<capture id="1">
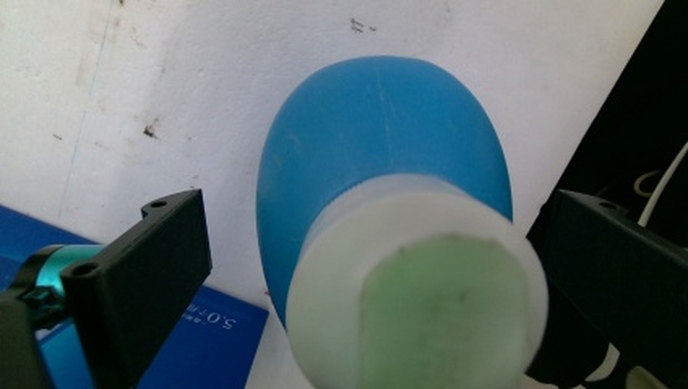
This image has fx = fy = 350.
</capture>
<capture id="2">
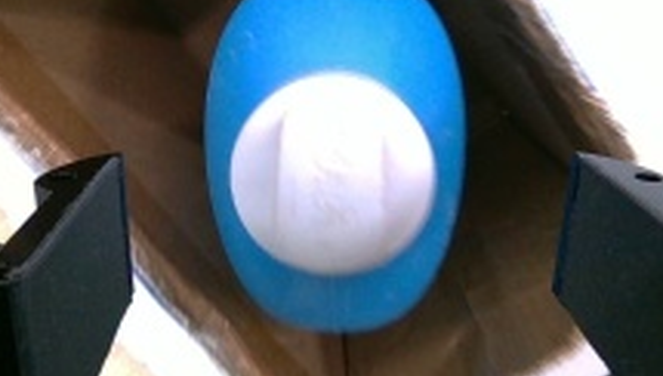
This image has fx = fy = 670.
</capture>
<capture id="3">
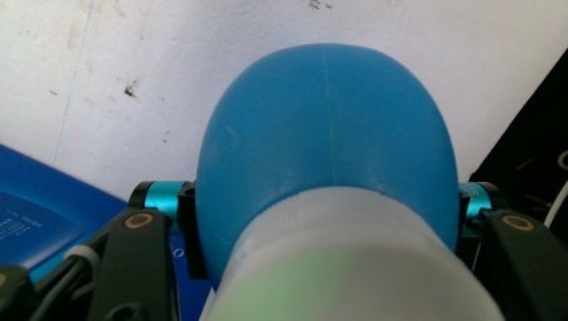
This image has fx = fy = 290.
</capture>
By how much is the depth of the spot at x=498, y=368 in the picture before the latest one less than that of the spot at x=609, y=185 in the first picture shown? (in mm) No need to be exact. 180 millimetres.
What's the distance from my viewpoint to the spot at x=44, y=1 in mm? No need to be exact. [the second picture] ~191 millimetres.
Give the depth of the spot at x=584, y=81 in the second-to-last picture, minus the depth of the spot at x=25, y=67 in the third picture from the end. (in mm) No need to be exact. -77 millimetres.
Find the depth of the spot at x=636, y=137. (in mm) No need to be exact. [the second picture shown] ~309 millimetres.
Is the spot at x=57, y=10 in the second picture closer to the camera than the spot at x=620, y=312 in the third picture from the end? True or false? False.
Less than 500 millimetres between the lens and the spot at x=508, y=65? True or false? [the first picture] True.
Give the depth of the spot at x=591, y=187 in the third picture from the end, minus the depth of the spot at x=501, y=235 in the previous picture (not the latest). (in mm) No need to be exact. 141 millimetres.
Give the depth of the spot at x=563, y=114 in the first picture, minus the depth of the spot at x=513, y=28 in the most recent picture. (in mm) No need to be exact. 36 millimetres.
